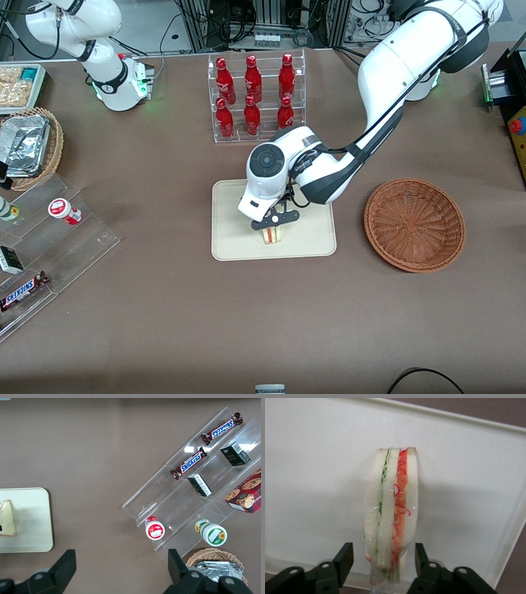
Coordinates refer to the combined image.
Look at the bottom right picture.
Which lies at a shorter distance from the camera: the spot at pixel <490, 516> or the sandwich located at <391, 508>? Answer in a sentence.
Between the sandwich located at <391, 508> and the spot at pixel <490, 516>, the nearer to the camera turns out to be the sandwich located at <391, 508>.
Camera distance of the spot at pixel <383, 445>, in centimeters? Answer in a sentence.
The spot at pixel <383, 445> is at a depth of 20.0 cm.
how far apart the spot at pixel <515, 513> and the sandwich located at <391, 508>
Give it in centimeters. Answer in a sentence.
Measured in 3D, the distance from the spot at pixel <515, 513> to the sandwich located at <391, 508> is 18.6 cm.
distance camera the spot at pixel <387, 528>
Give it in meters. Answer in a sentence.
In camera coordinates, the spot at pixel <387, 528> has a depth of 0.143 m.
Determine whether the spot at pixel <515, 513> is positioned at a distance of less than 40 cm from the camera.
yes
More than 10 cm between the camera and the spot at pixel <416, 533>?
yes
